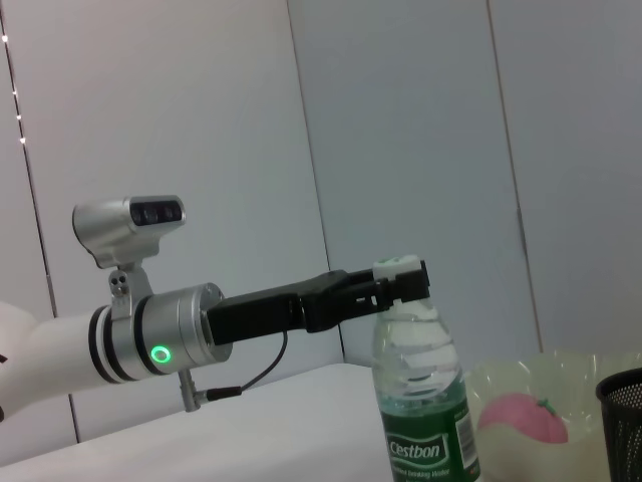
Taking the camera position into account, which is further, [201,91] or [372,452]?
[201,91]

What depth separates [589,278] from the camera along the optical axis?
1.860 feet

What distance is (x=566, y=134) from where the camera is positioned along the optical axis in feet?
1.856

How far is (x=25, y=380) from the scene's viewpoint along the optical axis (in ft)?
1.445

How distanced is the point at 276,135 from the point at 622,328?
571mm

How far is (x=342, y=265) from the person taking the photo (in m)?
0.929

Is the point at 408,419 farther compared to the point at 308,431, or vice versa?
the point at 308,431

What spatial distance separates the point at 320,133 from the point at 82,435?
20.88 inches

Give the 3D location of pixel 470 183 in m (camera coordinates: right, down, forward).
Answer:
(0.159, -0.066, 0.676)

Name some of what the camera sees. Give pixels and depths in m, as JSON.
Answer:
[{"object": "peach", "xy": [523, 418], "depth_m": 0.447}]

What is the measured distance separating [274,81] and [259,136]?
0.090 metres

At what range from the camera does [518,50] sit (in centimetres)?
59.8

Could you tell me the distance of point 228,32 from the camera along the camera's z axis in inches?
35.52

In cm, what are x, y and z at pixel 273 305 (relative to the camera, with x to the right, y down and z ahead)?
(-3.7, 4.3, 40.8)

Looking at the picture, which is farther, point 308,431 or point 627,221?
point 308,431

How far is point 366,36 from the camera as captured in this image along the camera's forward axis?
2.616 feet

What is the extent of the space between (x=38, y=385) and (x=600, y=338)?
47.7 cm

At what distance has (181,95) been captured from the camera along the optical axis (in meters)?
0.864
